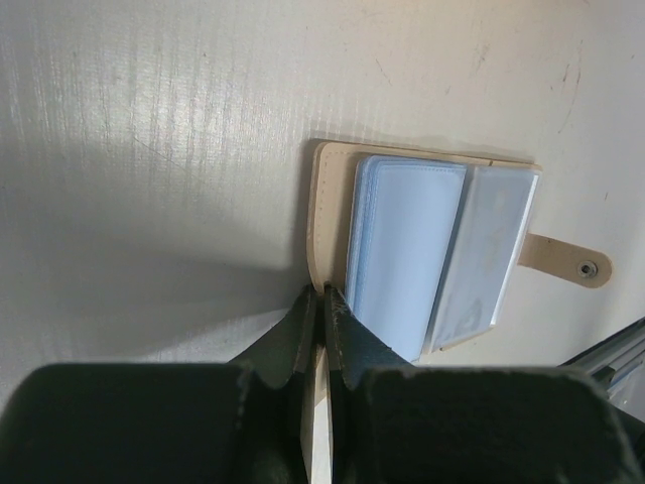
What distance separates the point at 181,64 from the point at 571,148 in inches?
9.38

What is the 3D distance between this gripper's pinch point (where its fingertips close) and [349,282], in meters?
0.011

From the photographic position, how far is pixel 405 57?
0.457 feet

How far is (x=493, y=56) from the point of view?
0.168 meters

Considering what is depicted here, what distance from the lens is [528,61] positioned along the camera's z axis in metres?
0.184

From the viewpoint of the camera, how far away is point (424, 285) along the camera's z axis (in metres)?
0.174

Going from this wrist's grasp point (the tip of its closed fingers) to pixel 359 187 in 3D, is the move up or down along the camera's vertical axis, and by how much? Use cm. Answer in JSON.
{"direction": "up", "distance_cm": 3.8}

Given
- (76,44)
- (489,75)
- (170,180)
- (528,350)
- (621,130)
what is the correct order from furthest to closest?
(528,350) → (621,130) → (489,75) → (170,180) → (76,44)

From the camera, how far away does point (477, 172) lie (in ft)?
0.572

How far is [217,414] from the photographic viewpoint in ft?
0.102

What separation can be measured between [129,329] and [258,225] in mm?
48

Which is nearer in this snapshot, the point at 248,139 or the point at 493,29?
the point at 248,139

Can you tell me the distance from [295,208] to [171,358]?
0.062 meters

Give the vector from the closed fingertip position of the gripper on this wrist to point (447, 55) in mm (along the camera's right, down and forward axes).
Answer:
(49, -91, 2)

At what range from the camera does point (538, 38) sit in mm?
183

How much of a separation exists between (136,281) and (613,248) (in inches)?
16.10

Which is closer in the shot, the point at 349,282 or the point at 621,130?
the point at 349,282

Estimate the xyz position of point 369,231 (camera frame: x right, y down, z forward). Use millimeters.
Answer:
(16, -6, 141)

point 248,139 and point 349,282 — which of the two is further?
point 349,282

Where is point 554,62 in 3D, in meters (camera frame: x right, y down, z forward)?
(0.116, -0.095, 0.198)

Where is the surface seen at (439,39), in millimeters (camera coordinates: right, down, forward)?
(43, -78, 146)

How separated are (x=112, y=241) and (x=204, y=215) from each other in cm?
2.5

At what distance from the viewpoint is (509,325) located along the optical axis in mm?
269

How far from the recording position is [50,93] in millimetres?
84

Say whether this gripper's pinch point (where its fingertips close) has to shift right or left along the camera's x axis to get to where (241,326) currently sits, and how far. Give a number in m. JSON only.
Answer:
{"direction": "left", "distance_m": 0.027}

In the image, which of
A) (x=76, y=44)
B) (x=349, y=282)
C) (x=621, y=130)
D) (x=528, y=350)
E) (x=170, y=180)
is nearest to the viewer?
(x=76, y=44)

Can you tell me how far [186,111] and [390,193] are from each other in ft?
0.239
